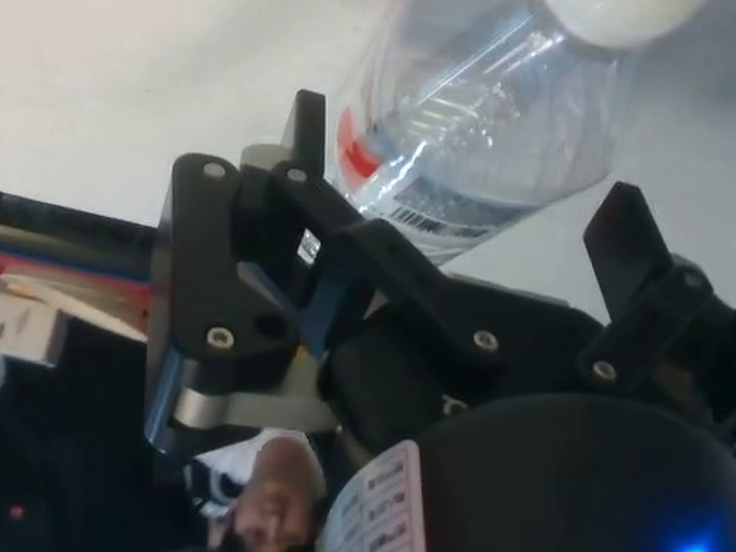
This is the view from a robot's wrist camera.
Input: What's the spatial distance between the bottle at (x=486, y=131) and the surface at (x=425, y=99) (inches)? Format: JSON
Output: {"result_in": 0.7}
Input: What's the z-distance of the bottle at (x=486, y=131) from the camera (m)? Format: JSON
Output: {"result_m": 0.212}
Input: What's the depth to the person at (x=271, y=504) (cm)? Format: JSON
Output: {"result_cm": 184.4}
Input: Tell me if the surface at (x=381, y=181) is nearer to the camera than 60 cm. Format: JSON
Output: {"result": true}
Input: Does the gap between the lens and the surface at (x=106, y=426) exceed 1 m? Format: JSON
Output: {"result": true}
